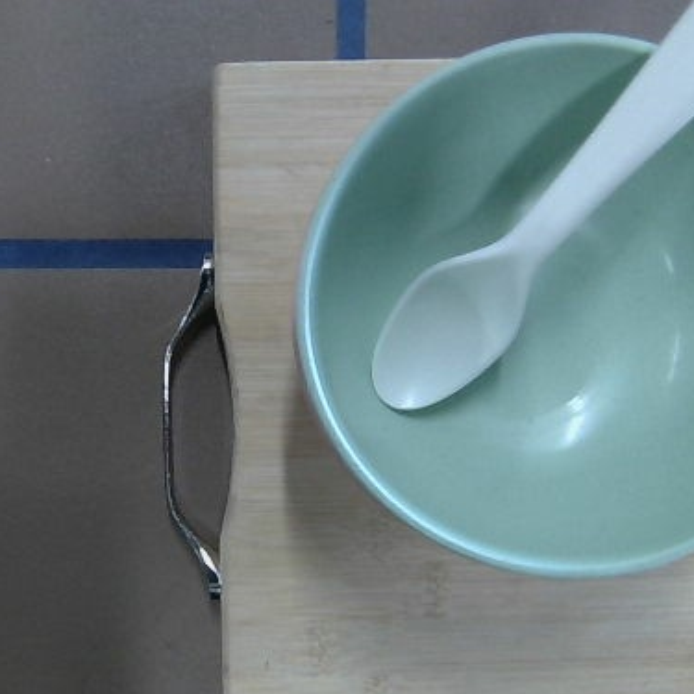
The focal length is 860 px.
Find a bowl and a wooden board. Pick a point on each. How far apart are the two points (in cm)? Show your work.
Bowl: at (650, 406), depth: about 25.2 cm
Wooden board: at (384, 654), depth: about 29.0 cm
Offset across the image: about 11.0 cm
Depth offset = 29.0 - 25.2 = 3.8 cm
Distance = sqrt(offset across the image^2 + depth offset^2) = sqrt(11.0^2 + 3.8^2) = 11.6 cm
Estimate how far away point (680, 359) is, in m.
0.249
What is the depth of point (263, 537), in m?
0.288
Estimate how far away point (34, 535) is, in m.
0.304
